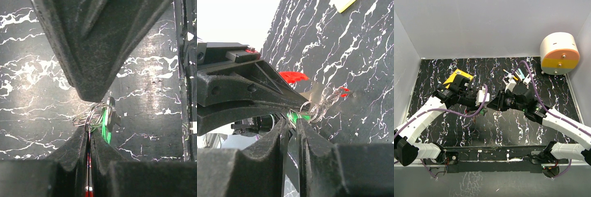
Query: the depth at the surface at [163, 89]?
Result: 33.4 cm
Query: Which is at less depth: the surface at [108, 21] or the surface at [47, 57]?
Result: The surface at [108, 21]
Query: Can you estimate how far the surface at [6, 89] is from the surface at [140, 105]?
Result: 25.4 cm
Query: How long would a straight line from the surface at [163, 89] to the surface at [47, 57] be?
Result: 22.0 cm
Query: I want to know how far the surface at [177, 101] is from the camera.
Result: 33.2 cm
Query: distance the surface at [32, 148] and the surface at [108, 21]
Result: 32.2 cm
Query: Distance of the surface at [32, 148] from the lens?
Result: 34.2 cm
